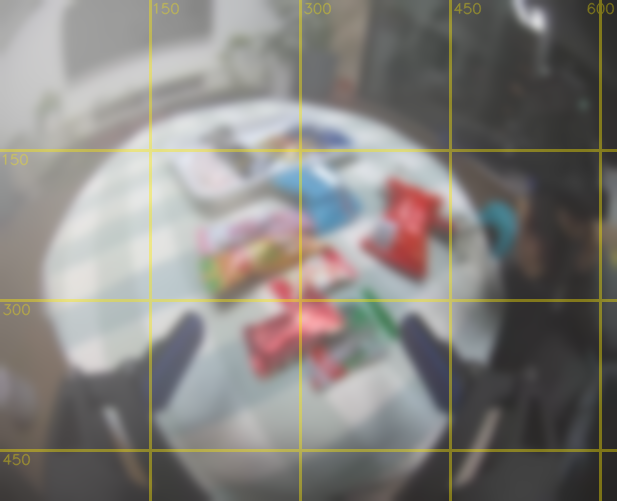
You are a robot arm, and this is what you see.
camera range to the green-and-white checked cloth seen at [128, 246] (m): 0.230
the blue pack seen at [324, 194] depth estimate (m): 0.265
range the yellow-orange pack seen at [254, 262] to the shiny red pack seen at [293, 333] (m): 0.071
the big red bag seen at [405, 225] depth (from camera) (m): 0.236
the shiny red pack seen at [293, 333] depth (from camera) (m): 0.173
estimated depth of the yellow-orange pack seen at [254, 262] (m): 0.205
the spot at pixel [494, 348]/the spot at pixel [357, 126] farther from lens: spot at pixel [357, 126]
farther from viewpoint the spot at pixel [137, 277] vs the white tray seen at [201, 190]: white tray seen at [201, 190]
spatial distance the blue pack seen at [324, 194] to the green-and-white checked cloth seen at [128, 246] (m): 0.243
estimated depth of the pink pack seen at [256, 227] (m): 0.243
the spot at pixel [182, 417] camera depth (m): 0.131
